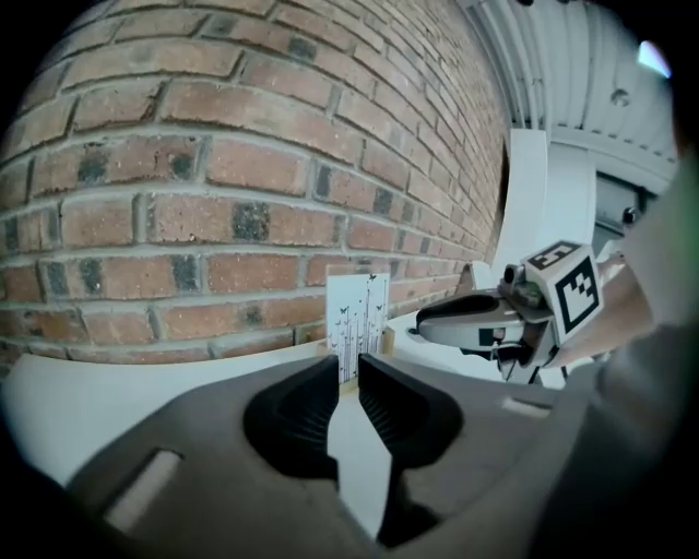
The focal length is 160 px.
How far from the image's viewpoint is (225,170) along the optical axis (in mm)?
124

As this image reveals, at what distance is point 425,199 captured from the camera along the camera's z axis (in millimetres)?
326

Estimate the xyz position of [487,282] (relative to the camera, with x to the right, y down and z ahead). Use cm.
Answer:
(77.7, 3.5, 76.7)

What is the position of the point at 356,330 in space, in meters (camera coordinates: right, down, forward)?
(0.009, 0.061, 0.181)

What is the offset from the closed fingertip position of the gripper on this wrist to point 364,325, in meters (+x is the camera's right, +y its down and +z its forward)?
(0.010, 0.005, 0.078)

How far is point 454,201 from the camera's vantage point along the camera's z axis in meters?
0.422

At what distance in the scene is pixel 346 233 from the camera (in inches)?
9.34

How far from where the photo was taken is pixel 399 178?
0.262m

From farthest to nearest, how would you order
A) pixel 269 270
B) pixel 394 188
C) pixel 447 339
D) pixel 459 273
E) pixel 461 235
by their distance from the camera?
pixel 459 273
pixel 461 235
pixel 394 188
pixel 269 270
pixel 447 339

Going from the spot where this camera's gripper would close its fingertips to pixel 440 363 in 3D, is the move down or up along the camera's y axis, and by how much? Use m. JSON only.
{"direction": "down", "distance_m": 0.095}

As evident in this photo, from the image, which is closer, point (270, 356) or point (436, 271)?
point (270, 356)

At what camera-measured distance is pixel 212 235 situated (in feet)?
0.454

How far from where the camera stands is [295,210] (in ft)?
0.599

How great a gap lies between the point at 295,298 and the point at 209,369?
146mm

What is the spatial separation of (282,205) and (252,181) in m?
0.041

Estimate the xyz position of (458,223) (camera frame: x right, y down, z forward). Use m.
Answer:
(0.363, -0.176, 0.478)

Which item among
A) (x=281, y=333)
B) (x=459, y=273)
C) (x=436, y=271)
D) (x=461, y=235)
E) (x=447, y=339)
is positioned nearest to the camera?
(x=447, y=339)

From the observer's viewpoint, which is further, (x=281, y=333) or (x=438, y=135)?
(x=438, y=135)

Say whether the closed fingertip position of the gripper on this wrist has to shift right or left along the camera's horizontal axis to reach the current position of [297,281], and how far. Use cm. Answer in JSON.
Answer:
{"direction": "left", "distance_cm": 7.7}

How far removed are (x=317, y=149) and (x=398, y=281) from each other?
292 mm

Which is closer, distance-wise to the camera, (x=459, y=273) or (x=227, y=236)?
(x=227, y=236)

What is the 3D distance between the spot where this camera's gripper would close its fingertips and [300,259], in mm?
143

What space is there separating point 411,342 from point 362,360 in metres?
0.228

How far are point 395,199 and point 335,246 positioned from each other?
14.6 cm

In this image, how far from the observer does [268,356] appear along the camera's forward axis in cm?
20.0

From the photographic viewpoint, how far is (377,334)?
20.4 cm

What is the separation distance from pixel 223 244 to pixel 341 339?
16.1 centimetres
